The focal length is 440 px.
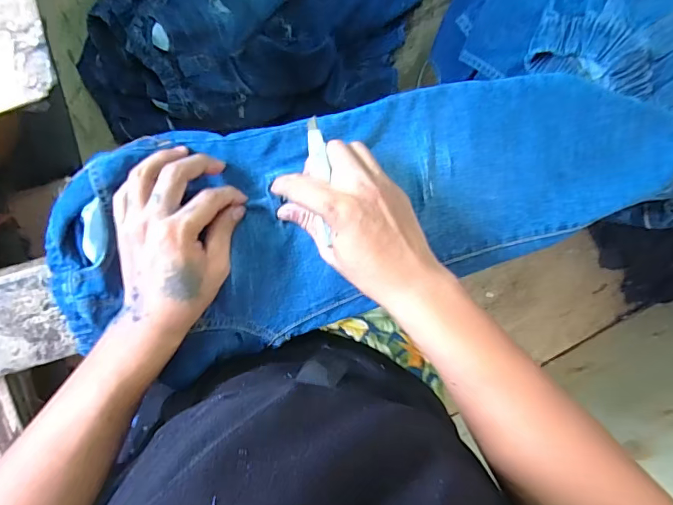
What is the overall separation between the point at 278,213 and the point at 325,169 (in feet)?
0.202

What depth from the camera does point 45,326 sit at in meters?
0.389

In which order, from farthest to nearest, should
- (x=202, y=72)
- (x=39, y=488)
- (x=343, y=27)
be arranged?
(x=343, y=27) → (x=202, y=72) → (x=39, y=488)

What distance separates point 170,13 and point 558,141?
0.890m

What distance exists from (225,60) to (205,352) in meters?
0.827

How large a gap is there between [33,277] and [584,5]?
73.9cm

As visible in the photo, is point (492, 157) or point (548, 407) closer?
point (548, 407)

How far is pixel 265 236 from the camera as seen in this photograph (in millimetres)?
396

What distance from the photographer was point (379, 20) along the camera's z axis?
1.233m

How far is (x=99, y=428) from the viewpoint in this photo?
301 mm

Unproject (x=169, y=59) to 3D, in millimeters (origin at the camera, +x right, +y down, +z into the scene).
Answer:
(-379, -434, 959)

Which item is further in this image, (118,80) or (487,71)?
(118,80)

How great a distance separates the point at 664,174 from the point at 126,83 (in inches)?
41.90

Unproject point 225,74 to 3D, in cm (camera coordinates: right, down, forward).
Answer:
(-26.4, -41.8, 101.3)

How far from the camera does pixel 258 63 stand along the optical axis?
3.445 feet

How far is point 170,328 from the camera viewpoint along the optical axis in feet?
1.103

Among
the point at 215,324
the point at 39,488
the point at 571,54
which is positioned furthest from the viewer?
the point at 571,54

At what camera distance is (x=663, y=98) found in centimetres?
63.1

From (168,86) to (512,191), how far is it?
829mm

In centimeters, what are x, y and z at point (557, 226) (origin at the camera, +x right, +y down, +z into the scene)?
(21.4, -2.5, 45.1)

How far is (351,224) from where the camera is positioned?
1.097 feet

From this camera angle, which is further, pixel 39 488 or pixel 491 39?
pixel 491 39

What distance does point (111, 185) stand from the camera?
351mm
